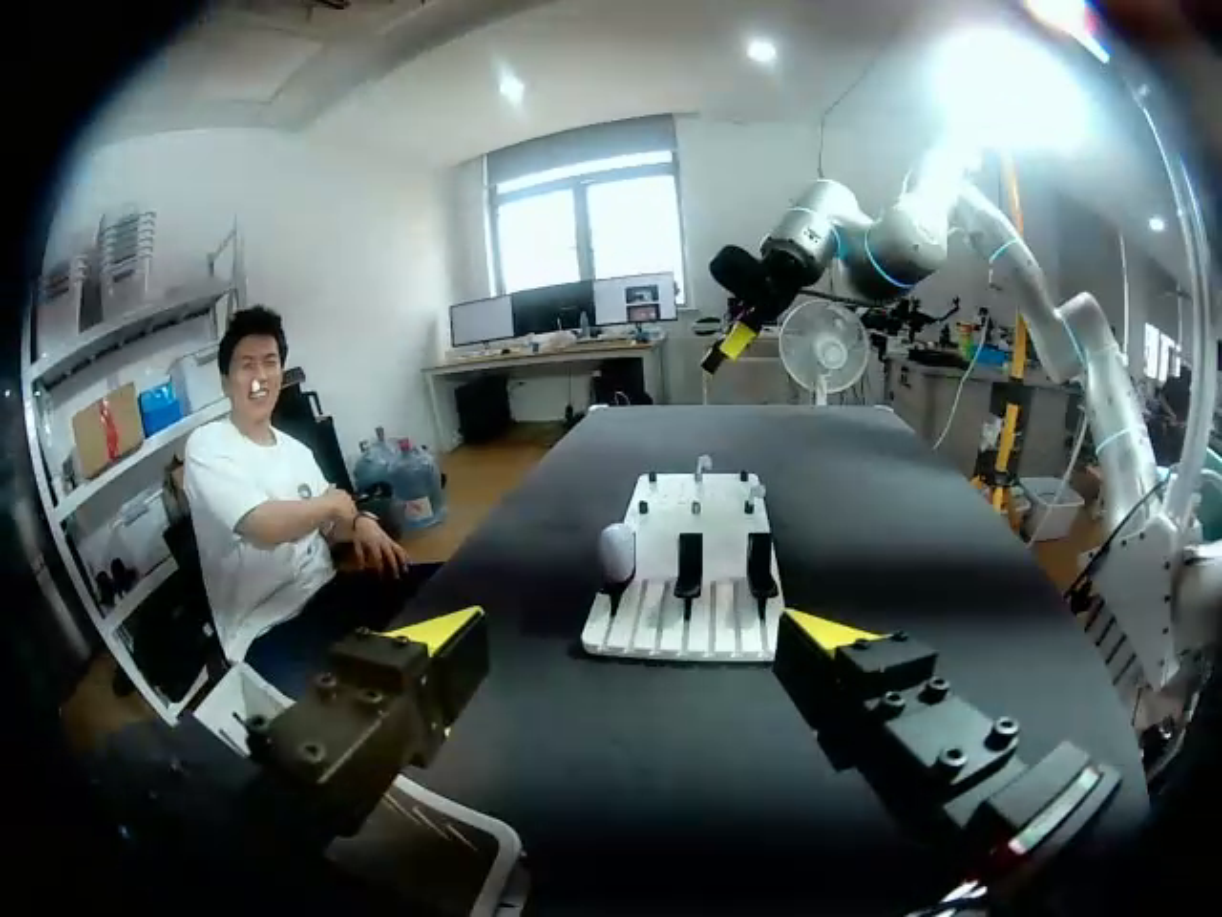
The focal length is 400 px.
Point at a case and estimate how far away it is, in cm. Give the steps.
Position in the image: (615, 554)
Edges: (616, 524), (616, 583)
Size in pixels = 583 - 524 = 59 px
Actual size ≈ 4.8 cm
Depth = focal length · actual size / size in pixels = 400 · 4.8 / 59 = 32.5 cm
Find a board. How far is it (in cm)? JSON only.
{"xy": [659, 633], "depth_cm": 28.5}
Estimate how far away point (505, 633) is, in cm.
30.4
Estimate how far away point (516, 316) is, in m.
2.710
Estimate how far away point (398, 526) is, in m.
1.884
